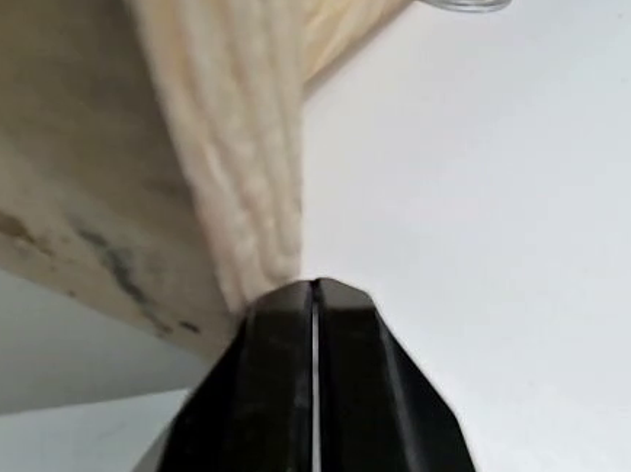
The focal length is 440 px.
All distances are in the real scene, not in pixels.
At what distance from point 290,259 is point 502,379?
0.180 ft

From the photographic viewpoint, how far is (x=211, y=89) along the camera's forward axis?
0.07 meters

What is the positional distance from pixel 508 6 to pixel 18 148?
0.767 feet

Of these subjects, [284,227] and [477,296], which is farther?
[477,296]

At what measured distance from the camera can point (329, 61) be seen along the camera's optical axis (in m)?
0.17

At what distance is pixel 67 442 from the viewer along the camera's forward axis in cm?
8.0

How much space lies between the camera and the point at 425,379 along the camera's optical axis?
0.07m

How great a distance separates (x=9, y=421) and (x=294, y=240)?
0.222ft

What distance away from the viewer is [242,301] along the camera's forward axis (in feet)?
0.29

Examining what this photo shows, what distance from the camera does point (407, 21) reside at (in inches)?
8.42

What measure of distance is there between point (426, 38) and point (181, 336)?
0.558ft

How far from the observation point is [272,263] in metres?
0.09

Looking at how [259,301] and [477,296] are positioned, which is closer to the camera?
[259,301]

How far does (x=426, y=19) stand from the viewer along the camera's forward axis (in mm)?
216

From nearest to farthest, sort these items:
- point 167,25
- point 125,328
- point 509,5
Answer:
point 167,25 < point 125,328 < point 509,5

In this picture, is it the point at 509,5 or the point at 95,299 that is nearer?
the point at 95,299

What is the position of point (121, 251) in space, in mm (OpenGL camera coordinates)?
(-38, -3, -85)

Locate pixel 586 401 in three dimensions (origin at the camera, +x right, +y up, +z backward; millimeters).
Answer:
(60, -37, -97)

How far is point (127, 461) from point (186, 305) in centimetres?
3.1

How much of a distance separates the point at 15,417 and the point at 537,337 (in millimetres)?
116

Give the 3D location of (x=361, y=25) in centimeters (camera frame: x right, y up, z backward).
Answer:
(1.8, 8.3, -18.4)

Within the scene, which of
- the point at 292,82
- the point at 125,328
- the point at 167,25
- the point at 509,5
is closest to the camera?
the point at 167,25

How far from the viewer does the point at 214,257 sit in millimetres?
76
